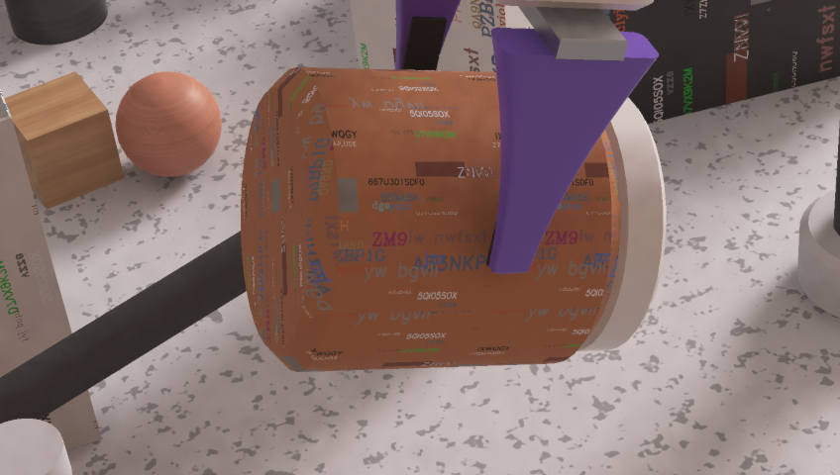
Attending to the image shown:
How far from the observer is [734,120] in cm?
100.3

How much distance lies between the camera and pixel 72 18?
112.0 cm

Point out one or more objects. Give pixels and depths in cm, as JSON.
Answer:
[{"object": "jar", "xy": [417, 226], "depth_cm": 50.4}]

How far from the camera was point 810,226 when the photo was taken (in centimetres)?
87.3

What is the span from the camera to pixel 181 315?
729mm

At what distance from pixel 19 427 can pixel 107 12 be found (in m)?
0.61

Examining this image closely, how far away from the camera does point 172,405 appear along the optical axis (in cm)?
86.9

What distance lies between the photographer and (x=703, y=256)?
3.009 ft

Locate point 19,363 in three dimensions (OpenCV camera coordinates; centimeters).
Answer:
(-17.5, 5.5, 81.2)

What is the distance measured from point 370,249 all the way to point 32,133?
51.3cm

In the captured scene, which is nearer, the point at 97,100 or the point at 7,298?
the point at 7,298

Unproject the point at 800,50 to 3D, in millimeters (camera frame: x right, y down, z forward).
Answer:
(207, -101, 1007)

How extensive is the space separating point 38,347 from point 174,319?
0.359ft

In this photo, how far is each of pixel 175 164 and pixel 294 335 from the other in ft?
1.58

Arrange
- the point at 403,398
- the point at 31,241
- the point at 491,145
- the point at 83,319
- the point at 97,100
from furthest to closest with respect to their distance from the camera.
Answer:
the point at 97,100
the point at 83,319
the point at 403,398
the point at 31,241
the point at 491,145

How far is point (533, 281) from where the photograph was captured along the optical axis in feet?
1.71

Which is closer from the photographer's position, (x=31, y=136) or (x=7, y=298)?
(x=7, y=298)

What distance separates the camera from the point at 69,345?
2.363ft
